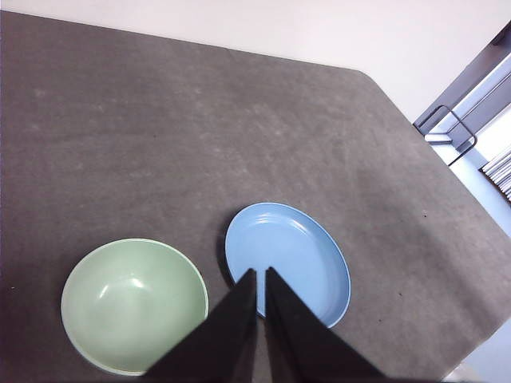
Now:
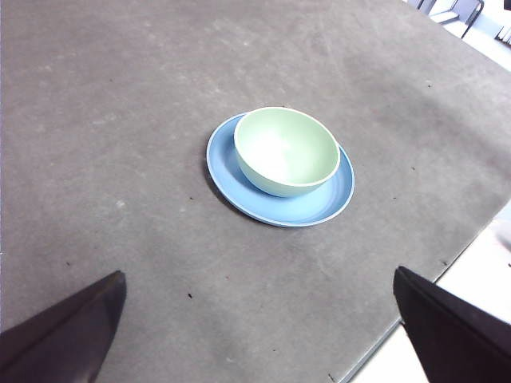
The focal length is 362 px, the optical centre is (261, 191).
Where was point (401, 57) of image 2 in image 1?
[405, 182]
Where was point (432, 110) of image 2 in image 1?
[424, 240]
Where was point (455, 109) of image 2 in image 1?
[443, 244]
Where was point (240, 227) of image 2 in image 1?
hidden
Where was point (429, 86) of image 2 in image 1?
[424, 216]
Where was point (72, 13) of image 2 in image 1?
[133, 62]
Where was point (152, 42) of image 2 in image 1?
[198, 109]
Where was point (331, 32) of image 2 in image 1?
[351, 142]
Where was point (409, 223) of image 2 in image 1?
[388, 349]
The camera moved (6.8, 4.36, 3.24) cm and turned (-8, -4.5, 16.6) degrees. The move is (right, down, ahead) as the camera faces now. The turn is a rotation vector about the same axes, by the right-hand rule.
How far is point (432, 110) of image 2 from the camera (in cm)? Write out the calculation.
In image 1: (424, 240)
Lens distortion: small
With the camera's turn undone = (424, 240) rotated by (8, 4.5, -16.6) degrees = (459, 136)
Disparity in x = 459 - 432 = 27 px
Pixels from centre = 459 - 261 = 198 px
Depth = (focal length * move right - pixels from centre * move ahead) / disparity = (362 * 6.8 - 198 * 3.24) / 27 = (2461.6 - 641.52) / 27 = 1820.08 / 27 = 67.4 cm
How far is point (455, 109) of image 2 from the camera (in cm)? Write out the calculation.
In image 1: (443, 244)
Lens distortion: small
With the camera's turn undone = (443, 244) rotated by (8, 4.5, -16.6) degrees = (480, 134)
Disparity in x = 480 - 455 = 25 px
Pixels from centre = 480 - 261 = 219 px
Depth = (focal length * move right - pixels from centre * move ahead) / disparity = (362 * 6.8 - 219 * 3.24) / 25 = (2461.6 - 709.56) / 25 = 1752.04 / 25 = 70.1 cm
